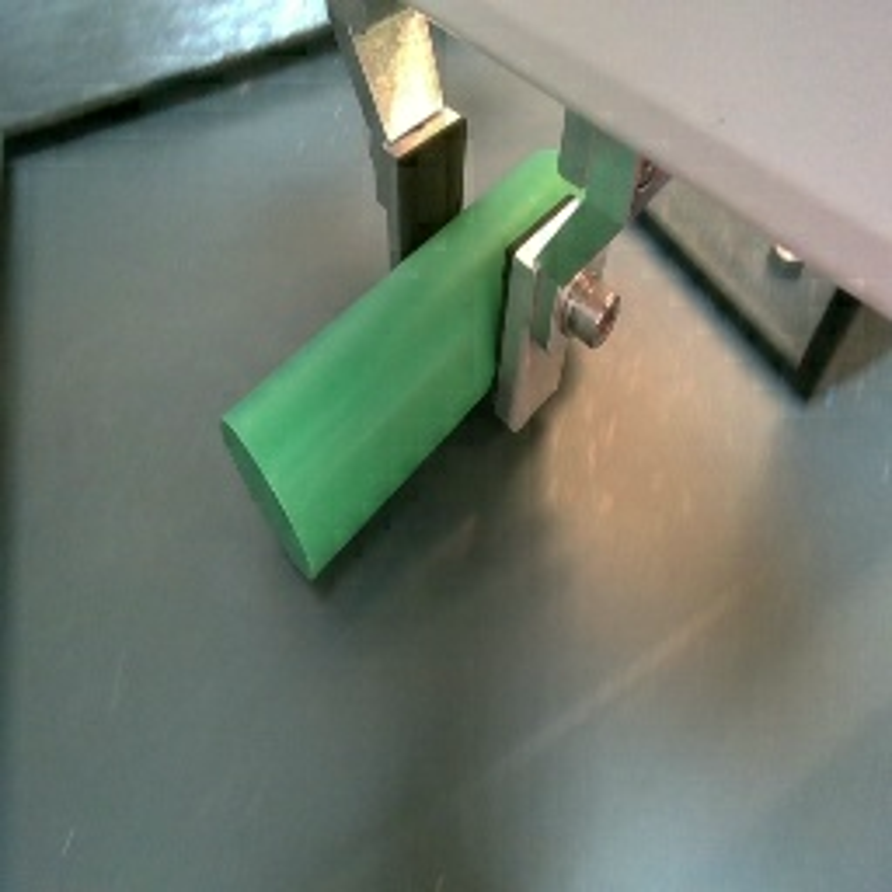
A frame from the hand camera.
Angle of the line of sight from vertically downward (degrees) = 39
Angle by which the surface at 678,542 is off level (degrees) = 0
